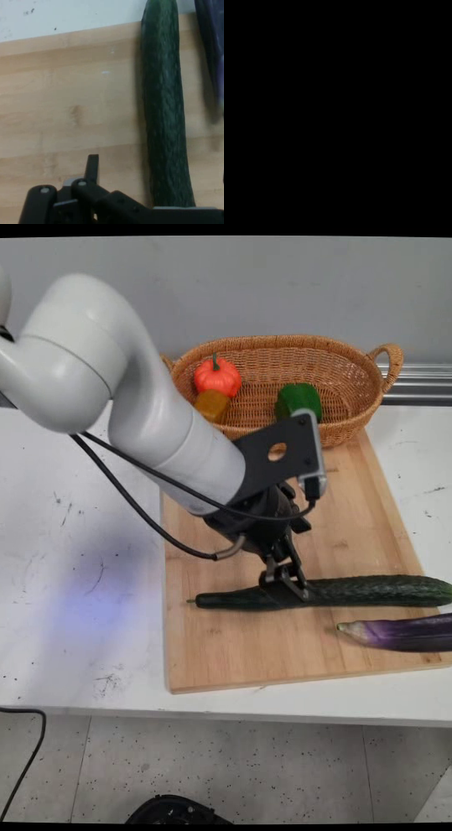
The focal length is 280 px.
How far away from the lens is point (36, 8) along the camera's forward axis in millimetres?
329

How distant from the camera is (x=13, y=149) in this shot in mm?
281

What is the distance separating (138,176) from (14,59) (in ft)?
0.60

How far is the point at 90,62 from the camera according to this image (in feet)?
0.97

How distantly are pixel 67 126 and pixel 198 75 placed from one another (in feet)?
0.45

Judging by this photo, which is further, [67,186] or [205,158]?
[205,158]

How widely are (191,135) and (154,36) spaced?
0.10 m

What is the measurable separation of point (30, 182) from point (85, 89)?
104 mm

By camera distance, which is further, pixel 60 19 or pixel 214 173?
pixel 60 19

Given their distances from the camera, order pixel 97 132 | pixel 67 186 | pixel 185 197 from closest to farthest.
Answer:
pixel 67 186 < pixel 185 197 < pixel 97 132

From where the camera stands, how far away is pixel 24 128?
11.24 inches

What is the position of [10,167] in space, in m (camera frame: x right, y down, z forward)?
(-0.098, 0.054, 0.276)

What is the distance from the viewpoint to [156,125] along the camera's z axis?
237mm

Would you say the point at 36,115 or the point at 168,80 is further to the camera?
the point at 36,115

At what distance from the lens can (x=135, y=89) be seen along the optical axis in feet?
0.92

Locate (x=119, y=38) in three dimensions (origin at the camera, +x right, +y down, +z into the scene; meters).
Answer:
(0.008, -0.077, 0.299)

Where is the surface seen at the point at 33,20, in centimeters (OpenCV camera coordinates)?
(-8.9, -10.4, 32.4)

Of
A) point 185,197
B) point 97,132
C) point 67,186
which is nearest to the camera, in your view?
point 67,186

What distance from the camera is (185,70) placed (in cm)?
27.9

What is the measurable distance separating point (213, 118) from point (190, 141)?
0.103ft

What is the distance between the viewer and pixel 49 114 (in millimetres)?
286

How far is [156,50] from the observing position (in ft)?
0.82

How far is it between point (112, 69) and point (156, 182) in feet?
0.40
